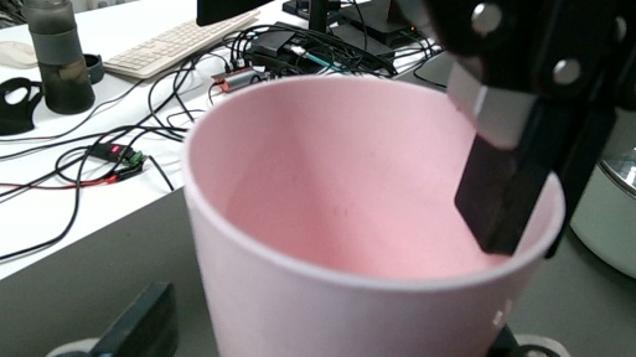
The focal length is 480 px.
* **distance from fingertips to the cup at column 344, row 325 (mm):** 86
